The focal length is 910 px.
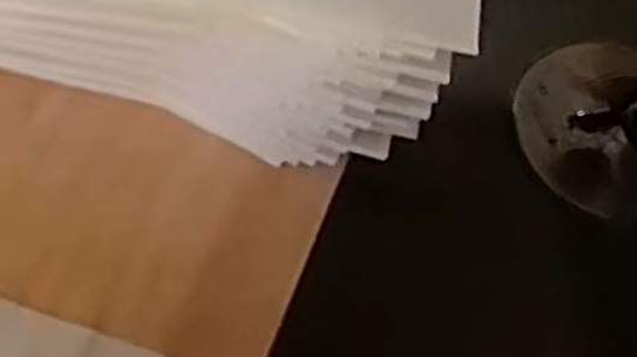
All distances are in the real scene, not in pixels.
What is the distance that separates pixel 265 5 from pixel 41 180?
0.254 metres

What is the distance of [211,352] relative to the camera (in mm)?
654

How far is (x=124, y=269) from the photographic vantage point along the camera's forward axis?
2.271 feet

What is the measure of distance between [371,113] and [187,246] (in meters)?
0.179

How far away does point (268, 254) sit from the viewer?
0.687m

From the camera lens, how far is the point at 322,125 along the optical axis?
65.4 cm

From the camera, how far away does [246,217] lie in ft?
2.290

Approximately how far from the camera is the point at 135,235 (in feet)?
2.297

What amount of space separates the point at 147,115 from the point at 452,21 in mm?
269

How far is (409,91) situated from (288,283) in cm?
17.2

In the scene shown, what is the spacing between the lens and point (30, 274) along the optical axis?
69.5cm

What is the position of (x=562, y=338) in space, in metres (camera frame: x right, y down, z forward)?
(0.379, 0.250, 1.483)

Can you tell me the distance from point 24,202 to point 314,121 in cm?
24.6

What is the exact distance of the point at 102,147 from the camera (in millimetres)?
719

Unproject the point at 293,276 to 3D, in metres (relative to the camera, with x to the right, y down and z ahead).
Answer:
(-0.020, 0.073, 0.682)

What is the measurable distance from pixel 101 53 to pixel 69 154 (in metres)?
0.100

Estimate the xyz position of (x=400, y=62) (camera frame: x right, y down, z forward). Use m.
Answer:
(0.050, -0.073, 0.570)

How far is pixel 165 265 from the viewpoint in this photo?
0.690m
